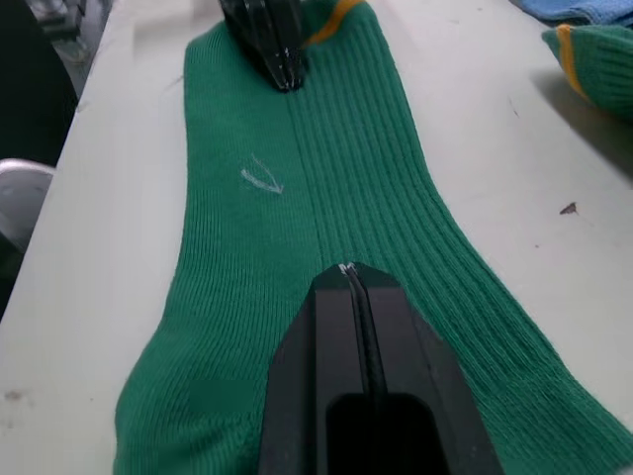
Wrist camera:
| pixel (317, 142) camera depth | 5.3 in. |
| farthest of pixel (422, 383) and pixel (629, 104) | Pixel (629, 104). |
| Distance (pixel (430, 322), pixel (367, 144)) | 2.4 in. |
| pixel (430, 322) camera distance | 3.8 in. |
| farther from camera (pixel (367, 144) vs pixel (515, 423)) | Pixel (367, 144). |
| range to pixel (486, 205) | 4.3 in. |
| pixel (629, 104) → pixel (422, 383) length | 4.8 in. |
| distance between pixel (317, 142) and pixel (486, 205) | 2.3 in. |
